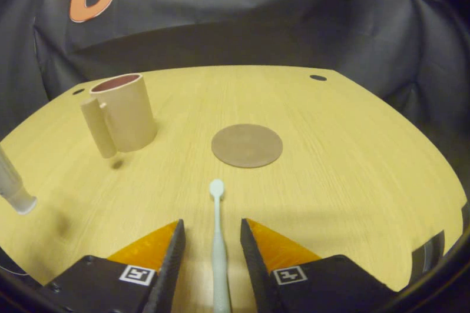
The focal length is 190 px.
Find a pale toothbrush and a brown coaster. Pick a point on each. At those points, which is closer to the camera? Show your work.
Pale toothbrush: at (218, 252), depth ≈ 12.4 cm
Brown coaster: at (246, 145), depth ≈ 23.8 cm
Depths: 12.4 < 23.8
Answer: pale toothbrush
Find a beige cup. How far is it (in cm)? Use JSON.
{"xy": [122, 111], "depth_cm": 21.1}
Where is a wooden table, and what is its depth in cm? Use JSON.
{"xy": [354, 158], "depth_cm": 19.6}
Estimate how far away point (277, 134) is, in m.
0.254
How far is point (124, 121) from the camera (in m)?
0.219
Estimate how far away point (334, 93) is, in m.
0.381
